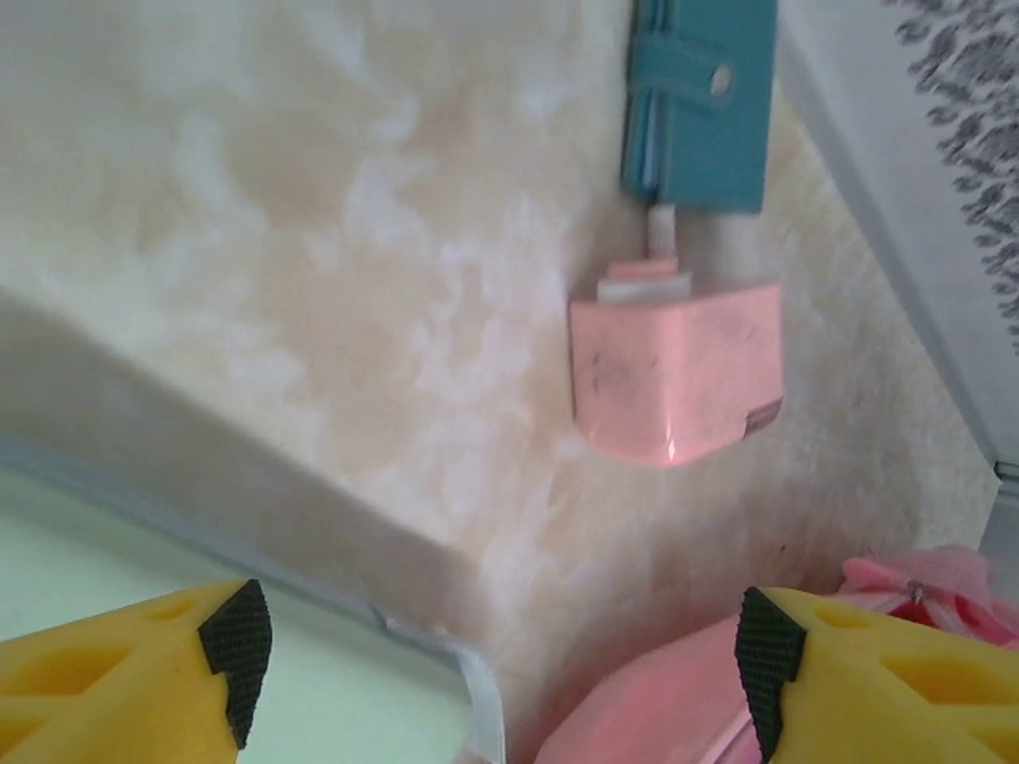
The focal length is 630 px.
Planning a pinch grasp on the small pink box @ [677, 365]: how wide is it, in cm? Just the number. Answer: 8.6
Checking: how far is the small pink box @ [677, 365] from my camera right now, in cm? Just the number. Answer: 22.0
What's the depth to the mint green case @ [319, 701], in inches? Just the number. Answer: 6.7
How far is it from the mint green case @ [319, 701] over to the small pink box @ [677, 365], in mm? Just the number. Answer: 154
